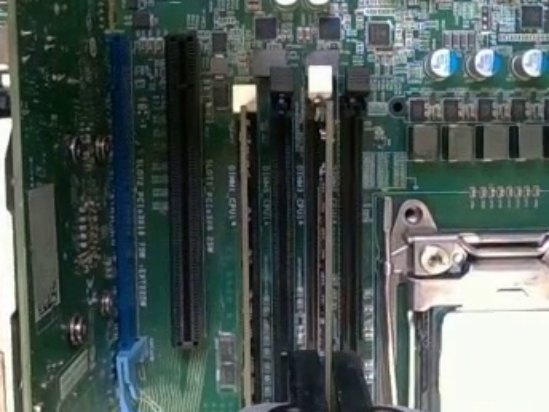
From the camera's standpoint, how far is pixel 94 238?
0.522 ft

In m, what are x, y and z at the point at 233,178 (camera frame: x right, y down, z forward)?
(-0.012, -0.008, 0.187)

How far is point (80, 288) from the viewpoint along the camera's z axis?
14.8 cm

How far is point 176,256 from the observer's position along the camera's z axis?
0.616 ft

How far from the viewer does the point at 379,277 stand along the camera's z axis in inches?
7.44

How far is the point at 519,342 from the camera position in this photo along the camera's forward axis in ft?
0.615

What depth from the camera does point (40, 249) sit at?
12.5 cm

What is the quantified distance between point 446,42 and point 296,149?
0.180 ft

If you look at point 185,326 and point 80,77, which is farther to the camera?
point 185,326

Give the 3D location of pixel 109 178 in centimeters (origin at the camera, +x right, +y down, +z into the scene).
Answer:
(-4.5, -0.8, 17.3)

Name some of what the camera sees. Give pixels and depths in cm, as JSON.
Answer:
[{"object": "processor socket", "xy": [508, 339], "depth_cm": 18.7}]

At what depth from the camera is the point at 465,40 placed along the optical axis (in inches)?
7.23

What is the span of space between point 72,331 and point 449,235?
108mm

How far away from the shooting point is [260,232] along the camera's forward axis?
185 mm

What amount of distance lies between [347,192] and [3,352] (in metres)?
0.102

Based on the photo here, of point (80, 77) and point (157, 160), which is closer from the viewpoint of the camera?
point (80, 77)

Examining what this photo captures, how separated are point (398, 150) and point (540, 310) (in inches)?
2.51
